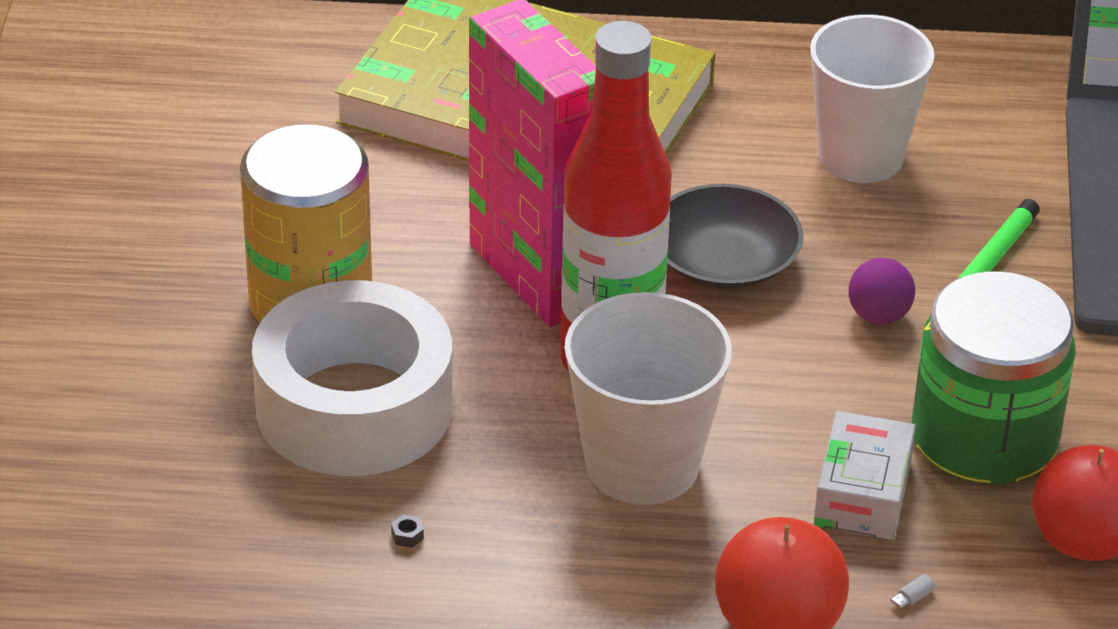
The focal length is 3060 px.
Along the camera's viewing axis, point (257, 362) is 172 cm out.
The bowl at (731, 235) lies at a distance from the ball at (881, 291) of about 12 cm.
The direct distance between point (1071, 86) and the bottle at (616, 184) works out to 43 cm.
